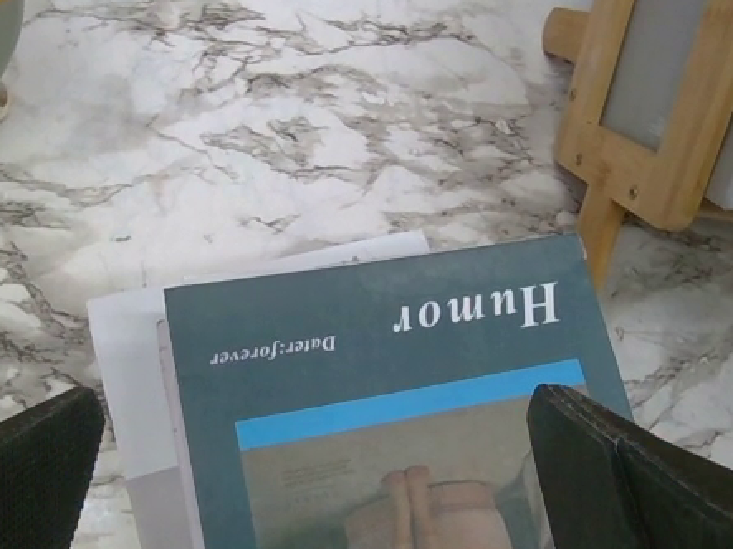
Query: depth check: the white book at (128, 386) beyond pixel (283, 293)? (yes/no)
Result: Yes.
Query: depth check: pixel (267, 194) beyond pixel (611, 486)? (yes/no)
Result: Yes.
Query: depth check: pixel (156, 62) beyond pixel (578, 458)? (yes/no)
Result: Yes.
